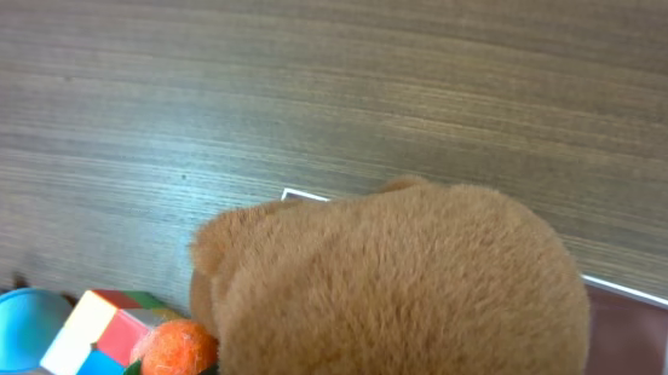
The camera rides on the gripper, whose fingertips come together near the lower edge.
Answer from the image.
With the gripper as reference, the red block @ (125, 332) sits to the left.
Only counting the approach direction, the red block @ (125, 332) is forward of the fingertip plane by 10 cm.
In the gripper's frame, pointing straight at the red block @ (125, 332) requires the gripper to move down.
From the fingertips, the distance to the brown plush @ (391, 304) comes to 4 cm.
